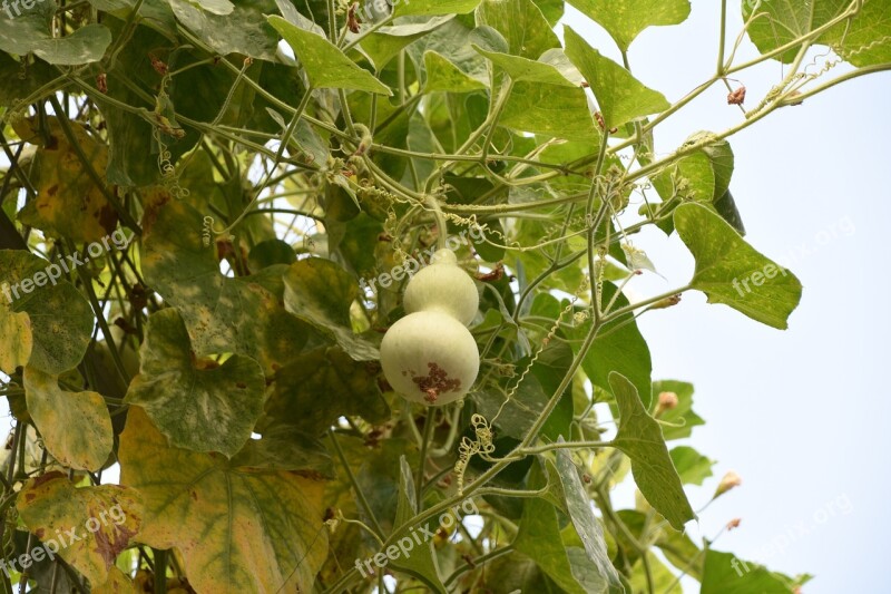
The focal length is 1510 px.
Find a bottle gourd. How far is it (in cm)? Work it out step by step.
Location: (434, 336)
Opposite edges: (422, 402), (449, 250)
Size in pixels = sqrt((449 - 422)**2 + (402 - 250)**2) = 154 px
True size ~ 14.1 cm
Depth = focal length * true size / size in pixels = 1510 * 14.1 / 154 = 138.3 cm
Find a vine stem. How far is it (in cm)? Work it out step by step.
Location: (356, 486)
Opposite edges: (329, 429), (384, 543)
Size in pixels = sqrt((384 - 329)**2 + (543 - 429)**2) = 127 px
True size ~ 13.9 cm
Depth = focal length * true size / size in pixels = 1510 * 13.9 / 127 = 165.3 cm
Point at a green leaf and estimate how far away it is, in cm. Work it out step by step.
Location: (217, 294)
Opposite edges: (144, 225), (289, 359)
Size in pixels = sqrt((289 - 144)**2 + (359 - 225)**2) = 197 px
True size ~ 20.7 cm
Depth = focal length * true size / size in pixels = 1510 * 20.7 / 197 = 158.7 cm
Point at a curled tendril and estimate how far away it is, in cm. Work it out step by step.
Location: (473, 447)
Opposite edges: (458, 494), (485, 417)
Size in pixels = sqrt((485 - 458)**2 + (494 - 417)**2) = 82 px
True size ~ 8.0 cm
Depth = focal length * true size / size in pixels = 1510 * 8.0 / 82 = 147.3 cm
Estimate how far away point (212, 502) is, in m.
1.541
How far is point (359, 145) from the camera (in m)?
1.527
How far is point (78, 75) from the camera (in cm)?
150.1
